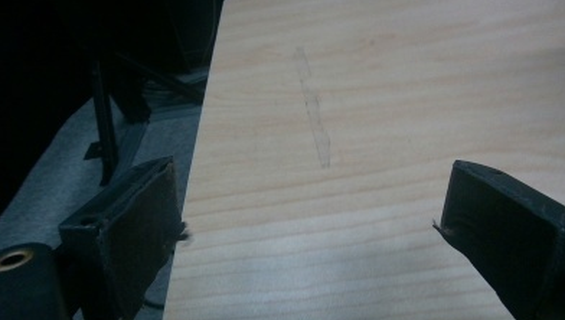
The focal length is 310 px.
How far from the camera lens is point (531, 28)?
24.8 cm

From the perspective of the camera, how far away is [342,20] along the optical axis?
311 millimetres

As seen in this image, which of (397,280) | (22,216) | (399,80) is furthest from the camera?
(22,216)

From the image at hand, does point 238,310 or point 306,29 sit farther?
point 306,29

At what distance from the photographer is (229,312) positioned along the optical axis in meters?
0.13

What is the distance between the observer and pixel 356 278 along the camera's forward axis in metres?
0.13

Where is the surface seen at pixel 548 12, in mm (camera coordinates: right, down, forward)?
(222, -123, 262)

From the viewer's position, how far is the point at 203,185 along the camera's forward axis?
0.18 meters

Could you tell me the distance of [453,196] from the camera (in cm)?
9.1

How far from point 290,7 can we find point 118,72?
0.90 metres

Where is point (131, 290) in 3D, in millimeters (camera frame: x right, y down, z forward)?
(-35, 30, 71)

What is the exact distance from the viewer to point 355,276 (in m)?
0.13

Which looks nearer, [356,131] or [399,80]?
[356,131]

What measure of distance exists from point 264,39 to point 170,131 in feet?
3.06

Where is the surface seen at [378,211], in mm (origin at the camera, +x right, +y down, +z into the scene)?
(46, 25, 150)

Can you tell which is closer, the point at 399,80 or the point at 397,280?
the point at 397,280

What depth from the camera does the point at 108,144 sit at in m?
0.99

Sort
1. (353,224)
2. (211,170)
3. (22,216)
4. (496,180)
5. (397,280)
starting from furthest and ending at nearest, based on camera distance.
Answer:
(22,216) → (211,170) → (353,224) → (397,280) → (496,180)

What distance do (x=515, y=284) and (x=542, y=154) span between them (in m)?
0.12

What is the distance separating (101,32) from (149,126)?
35.5 centimetres

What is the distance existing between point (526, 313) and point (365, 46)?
23.8 centimetres

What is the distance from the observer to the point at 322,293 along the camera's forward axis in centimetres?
12.6

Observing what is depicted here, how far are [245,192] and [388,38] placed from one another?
19.4 cm
